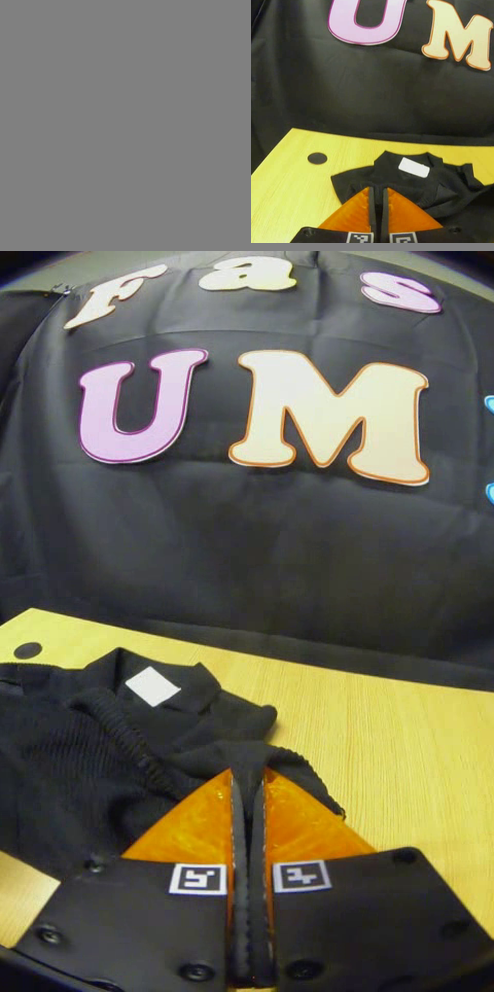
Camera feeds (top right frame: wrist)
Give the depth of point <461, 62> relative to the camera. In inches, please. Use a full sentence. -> Relative to the camera, point <461, 62> sits at a depth of 20.6 in.
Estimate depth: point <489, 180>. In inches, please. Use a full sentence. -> From the viewpoint of this photo, point <489, 180> is 13.9 in away.
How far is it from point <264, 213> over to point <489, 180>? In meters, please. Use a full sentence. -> The Euclidean distance from point <264, 213> to point <489, 180> measures 0.550 m.
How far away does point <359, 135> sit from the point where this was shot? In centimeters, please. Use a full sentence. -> Seen from the camera, point <359, 135> lies at a depth of 62.9 cm.
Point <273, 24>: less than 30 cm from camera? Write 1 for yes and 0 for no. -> 0
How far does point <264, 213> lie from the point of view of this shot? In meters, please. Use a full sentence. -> Point <264, 213> appears at a camera distance of 0.191 m.
